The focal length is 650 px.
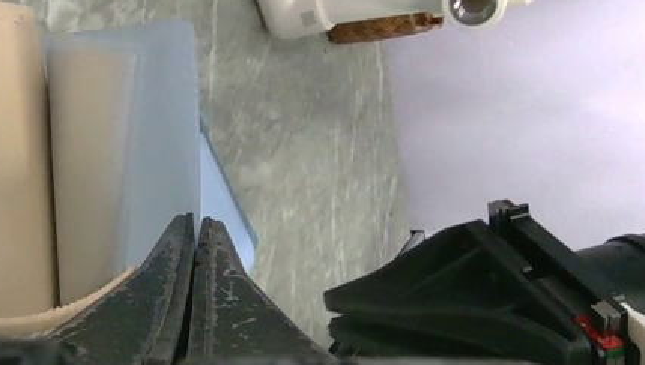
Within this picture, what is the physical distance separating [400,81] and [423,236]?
0.21m

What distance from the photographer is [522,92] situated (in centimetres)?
82.9

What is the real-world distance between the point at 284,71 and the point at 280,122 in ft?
0.15

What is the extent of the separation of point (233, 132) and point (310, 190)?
0.14m

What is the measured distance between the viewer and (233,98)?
43.9 centimetres

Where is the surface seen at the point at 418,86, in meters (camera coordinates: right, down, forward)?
(0.122, -0.126, 0.869)

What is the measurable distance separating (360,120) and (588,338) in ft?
1.52

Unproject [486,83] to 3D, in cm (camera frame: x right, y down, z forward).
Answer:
(20.0, -12.4, 84.0)

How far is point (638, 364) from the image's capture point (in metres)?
0.26

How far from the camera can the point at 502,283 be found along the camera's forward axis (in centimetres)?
30.0

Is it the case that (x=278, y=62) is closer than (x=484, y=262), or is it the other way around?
(x=484, y=262)

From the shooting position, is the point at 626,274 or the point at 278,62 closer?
the point at 626,274

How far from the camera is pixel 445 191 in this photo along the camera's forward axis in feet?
2.93

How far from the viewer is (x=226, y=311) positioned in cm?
8.9

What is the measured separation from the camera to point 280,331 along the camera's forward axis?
0.08m

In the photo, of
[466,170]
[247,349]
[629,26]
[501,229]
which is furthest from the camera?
[466,170]

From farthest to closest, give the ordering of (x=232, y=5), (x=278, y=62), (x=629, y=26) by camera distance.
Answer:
(x=629, y=26) → (x=278, y=62) → (x=232, y=5)

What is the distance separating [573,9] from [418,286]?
585 millimetres

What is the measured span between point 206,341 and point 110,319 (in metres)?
0.01

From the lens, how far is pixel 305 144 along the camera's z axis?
21.77 inches

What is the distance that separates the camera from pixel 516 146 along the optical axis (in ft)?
2.78

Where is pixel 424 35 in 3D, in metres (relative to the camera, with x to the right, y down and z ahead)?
(0.127, -0.189, 0.849)

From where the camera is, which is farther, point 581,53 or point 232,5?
point 581,53
